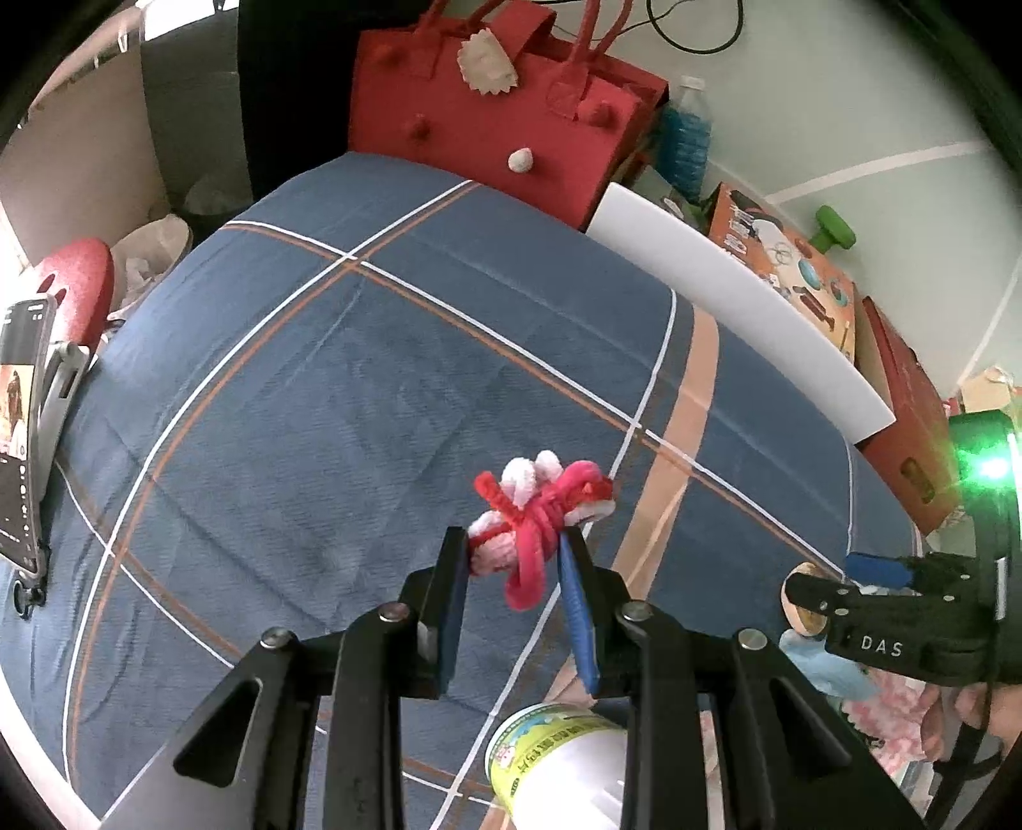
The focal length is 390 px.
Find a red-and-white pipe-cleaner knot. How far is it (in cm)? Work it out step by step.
Location: (541, 497)
Opposite edges: (478, 575), (565, 468)
Apparent span = sqrt((565 - 478)^2 + (575 - 468)^2) = 138 px
Actual span: about 4.6 cm
Distance from the camera = focal length * actual span / apparent span = 390 * 4.6 / 138 = 13.0 cm
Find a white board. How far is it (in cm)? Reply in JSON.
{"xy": [630, 226], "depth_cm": 30.8}
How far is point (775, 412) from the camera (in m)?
0.27
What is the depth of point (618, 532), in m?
0.19
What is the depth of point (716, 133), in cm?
38.7
